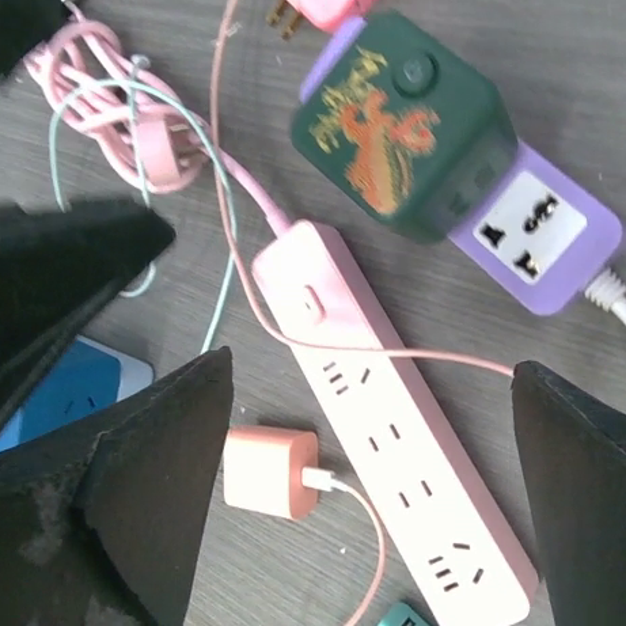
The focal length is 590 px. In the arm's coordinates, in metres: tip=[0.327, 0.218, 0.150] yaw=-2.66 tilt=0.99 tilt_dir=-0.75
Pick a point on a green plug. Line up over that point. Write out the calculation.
Green plug: at (401, 124)
Spot straight below the gripper: (505, 347)
Error right in the image ≈ -0.008 m
Error up in the image ≈ 0.074 m
Image right, in the arm's axes = (cos(yaw), sin(yaw)) = (cos(-2.66), sin(-2.66)) = (-0.886, -0.463)
Image up, in the arm's axes = (-sin(yaw), cos(yaw)) = (0.463, -0.886)
Move = error right × image right + error up × image up = -0.008 × (-0.886, -0.463) + 0.074 × (0.463, -0.886) = (0.041, -0.062) m
Target = tip + move = (0.327, 0.218) + (0.041, -0.062) = (0.368, 0.156) m
Distance to move = √(0.041² + (-0.062)²) = 0.074 m
Lined up already (within 0.02 m)? 0.074 ≥ 0.02, so no
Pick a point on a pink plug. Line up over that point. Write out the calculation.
Pink plug: at (333, 8)
Spot straight below the gripper: (505, 347)
Error right in the image ≈ -0.077 m
Error up in the image ≈ 0.163 m
Image right, in the arm's axes = (cos(yaw), sin(yaw)) = (cos(-2.66), sin(-2.66)) = (-0.886, -0.463)
Image up, in the arm's axes = (-sin(yaw), cos(yaw)) = (0.463, -0.886)
Move = error right × image right + error up × image up = -0.077 × (-0.886, -0.463) + 0.163 × (0.463, -0.886) = (0.144, -0.109) m
Target = tip + move = (0.327, 0.218) + (0.144, -0.109) = (0.471, 0.109) m
Distance to move = √(0.144² + (-0.109)²) = 0.181 m
Lined up already (within 0.02 m)? 0.181 ≥ 0.02, so no
